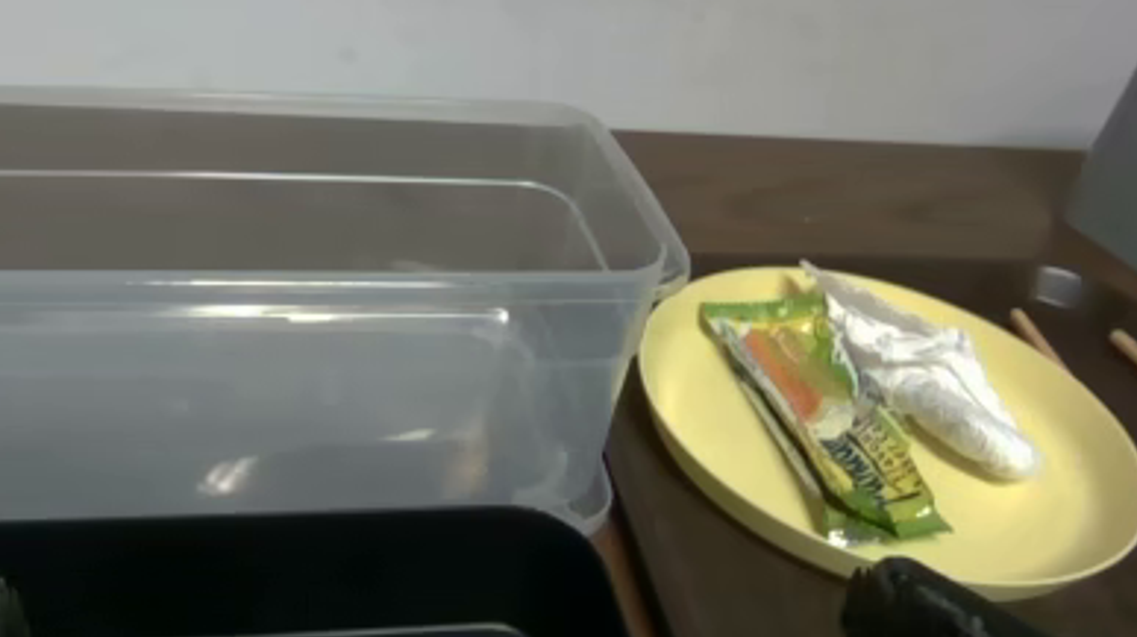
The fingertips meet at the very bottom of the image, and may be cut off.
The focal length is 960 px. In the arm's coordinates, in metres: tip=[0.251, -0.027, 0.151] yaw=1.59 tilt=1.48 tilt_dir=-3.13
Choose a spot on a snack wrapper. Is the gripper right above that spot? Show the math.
Snack wrapper: pixel (785, 350)
Going straight down, the gripper lands: below the picture
Gap right in the picture ≈ 0.167 m
Gap up in the picture ≈ 0.267 m
Picture right, in the arm's axes = (cos(yaw), sin(yaw)) = (cos(1.59), sin(1.59)) = (-0.019, 1.000)
Picture up, in the arm's axes = (-sin(yaw), cos(yaw)) = (-1.000, -0.019)
Move = gap right · picture right + gap up · picture up = 0.167 · (-0.019, 1.000) + 0.267 · (-1.000, -0.019) = (-0.270, 0.162) m
Target = tip + move = (0.251, -0.027) + (-0.270, 0.162) = (-0.019, 0.135) m
Length of the move = √((-0.270)² + 0.162²) = 0.315 m
Lined up (within 0.02 m)? 0.315 ≥ 0.02, so no
